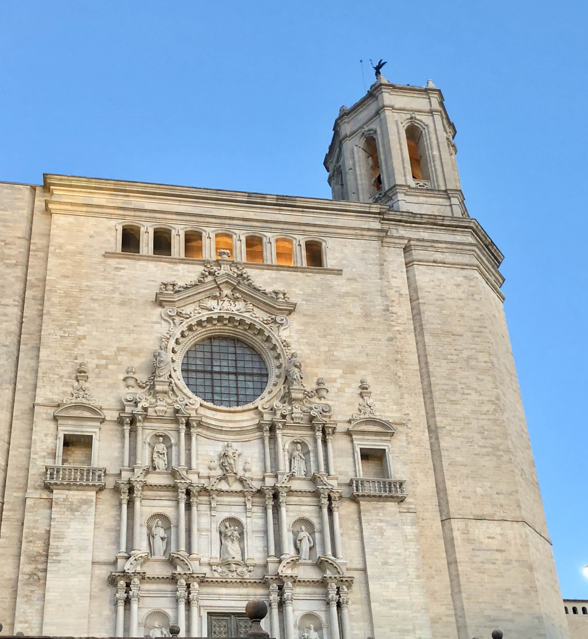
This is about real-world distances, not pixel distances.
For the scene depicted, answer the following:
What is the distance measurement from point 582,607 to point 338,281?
58.8ft

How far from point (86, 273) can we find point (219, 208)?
188 inches

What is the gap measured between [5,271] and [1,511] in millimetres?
7194

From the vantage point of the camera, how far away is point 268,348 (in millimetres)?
26968

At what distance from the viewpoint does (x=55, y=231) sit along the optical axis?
2763 centimetres

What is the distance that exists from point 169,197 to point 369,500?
10956 millimetres

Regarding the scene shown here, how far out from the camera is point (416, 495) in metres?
25.5

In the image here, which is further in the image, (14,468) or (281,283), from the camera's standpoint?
(281,283)

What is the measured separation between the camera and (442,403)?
27228mm

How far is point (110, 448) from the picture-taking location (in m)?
24.1

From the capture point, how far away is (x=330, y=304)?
92.7 ft

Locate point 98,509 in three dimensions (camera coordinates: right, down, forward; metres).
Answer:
(-4.64, 4.52, 23.12)

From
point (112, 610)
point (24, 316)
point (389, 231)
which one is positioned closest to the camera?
point (112, 610)

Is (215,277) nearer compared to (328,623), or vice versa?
(328,623)

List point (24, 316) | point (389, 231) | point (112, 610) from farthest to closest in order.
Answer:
point (389, 231), point (24, 316), point (112, 610)

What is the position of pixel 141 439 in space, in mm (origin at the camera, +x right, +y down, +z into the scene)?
(-3789, 2967, 24230)

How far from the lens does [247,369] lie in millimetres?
26828

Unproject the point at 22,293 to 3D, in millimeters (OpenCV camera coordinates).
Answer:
(-7387, -724, 26654)

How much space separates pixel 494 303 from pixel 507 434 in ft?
19.5

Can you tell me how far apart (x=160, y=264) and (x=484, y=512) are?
36.5 feet

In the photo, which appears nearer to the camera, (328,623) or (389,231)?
(328,623)

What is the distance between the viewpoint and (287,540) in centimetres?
2357

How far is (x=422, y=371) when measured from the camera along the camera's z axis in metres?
28.0
